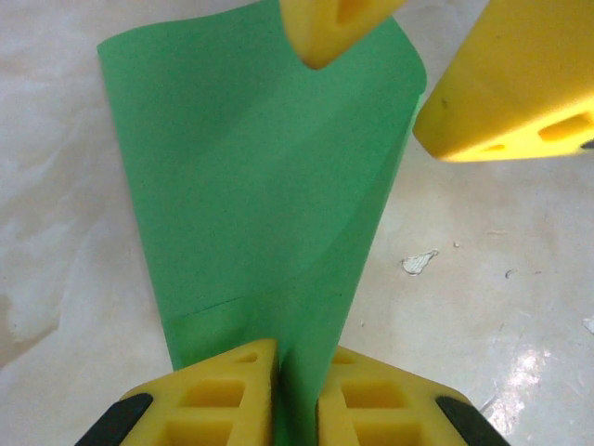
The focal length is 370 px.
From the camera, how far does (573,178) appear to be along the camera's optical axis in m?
0.124

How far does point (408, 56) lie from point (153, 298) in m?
0.127

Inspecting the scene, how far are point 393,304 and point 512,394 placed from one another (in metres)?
0.039

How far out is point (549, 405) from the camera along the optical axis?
97 mm

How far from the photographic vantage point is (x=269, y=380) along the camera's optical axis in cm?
7.0

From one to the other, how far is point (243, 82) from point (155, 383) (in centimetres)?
10.3

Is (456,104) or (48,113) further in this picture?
(48,113)

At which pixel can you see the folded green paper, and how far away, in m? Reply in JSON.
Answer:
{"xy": [260, 186], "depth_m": 0.118}

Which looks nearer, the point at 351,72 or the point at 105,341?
the point at 105,341

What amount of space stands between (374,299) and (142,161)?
0.281ft

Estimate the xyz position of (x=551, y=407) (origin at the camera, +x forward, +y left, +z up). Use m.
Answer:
(0.097, -0.070, -0.049)

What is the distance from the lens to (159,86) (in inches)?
5.09

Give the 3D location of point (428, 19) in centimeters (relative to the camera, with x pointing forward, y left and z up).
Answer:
(15.0, -5.7, 8.6)

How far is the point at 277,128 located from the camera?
0.409 feet

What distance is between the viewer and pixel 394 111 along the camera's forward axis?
0.132 meters

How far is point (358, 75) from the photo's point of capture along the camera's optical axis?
0.136 m

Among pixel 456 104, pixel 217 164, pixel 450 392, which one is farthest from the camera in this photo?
pixel 217 164

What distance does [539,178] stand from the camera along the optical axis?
0.124 m
